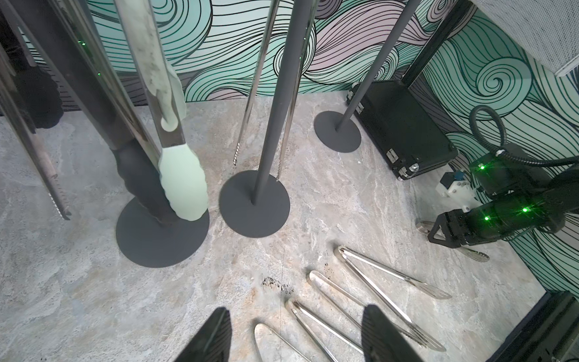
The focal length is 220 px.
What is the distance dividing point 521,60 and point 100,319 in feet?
3.289

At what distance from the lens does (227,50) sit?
51.0 cm

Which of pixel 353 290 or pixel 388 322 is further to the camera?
pixel 353 290

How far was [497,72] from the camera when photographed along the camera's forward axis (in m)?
0.601

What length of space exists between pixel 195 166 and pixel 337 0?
536mm

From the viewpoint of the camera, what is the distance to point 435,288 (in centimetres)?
44.1

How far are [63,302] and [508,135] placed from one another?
3.285ft

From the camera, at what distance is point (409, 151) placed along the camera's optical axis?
56.7cm

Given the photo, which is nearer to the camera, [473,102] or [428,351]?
[428,351]

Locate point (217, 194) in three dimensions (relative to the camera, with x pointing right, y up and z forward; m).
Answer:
(-0.141, -0.026, 0.442)

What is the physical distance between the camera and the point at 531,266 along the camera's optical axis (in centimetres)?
60.0

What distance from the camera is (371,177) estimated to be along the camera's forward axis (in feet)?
1.869

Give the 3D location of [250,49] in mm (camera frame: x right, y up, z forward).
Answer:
(-90, 286, 529)

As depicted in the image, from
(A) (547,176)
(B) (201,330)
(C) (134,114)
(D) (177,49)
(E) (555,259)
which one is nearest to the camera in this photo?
(B) (201,330)

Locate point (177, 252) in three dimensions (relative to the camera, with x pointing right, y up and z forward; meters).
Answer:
(-0.184, -0.111, 0.371)

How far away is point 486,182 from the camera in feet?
1.238

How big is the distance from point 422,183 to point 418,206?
0.079 metres

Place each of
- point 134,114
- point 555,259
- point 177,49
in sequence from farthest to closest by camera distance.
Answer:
point 555,259 > point 177,49 > point 134,114

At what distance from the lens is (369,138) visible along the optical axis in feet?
2.109

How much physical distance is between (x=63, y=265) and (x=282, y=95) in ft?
1.269

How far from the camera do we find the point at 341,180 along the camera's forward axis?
540 millimetres

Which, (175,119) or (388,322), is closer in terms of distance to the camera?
(388,322)

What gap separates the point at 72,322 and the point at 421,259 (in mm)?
613
